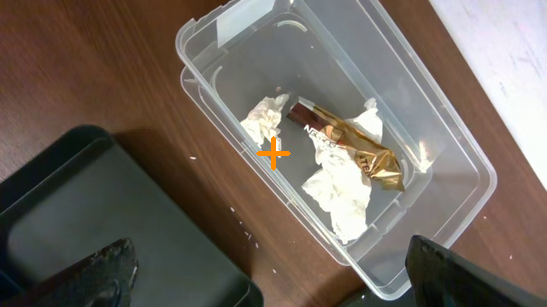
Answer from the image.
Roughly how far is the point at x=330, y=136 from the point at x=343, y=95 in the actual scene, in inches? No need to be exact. 3 inches.
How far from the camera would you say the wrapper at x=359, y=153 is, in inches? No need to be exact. 13 inches.
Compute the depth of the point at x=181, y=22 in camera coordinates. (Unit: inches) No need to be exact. 13 inches.
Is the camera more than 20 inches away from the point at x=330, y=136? Nope.
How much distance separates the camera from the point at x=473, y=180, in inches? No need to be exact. 12 inches.
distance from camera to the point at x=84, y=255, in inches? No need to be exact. 12 inches.
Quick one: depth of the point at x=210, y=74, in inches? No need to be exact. 13 inches.
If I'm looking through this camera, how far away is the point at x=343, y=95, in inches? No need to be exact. 15 inches.
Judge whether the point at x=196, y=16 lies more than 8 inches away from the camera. Yep.
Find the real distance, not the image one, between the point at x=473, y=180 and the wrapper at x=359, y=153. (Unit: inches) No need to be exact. 5 inches.
